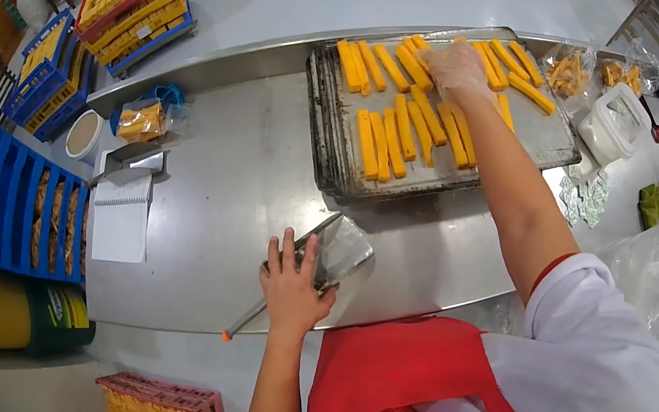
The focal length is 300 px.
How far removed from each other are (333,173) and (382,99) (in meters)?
0.165

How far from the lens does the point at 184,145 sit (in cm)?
66.1

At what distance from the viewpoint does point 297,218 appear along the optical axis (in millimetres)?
597

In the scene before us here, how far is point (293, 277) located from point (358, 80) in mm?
357

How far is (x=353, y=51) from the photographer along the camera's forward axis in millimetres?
529

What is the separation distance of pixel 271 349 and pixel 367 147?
0.348 meters

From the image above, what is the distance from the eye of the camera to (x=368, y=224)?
23.34 inches

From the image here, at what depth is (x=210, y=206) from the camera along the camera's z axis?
0.621 m

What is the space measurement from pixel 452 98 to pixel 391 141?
0.397ft

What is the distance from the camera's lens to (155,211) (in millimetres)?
629

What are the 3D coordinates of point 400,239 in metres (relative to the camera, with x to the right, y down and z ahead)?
(0.141, 0.068, 0.590)

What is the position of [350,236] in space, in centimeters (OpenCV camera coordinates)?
(3.8, 5.8, 56.9)

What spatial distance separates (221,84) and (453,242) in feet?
2.169

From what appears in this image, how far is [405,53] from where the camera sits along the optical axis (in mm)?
517

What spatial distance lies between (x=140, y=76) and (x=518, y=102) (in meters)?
1.995

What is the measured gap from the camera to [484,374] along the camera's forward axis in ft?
0.710

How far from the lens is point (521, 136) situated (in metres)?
0.471

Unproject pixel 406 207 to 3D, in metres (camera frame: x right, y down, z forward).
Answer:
(0.152, 0.004, 0.587)
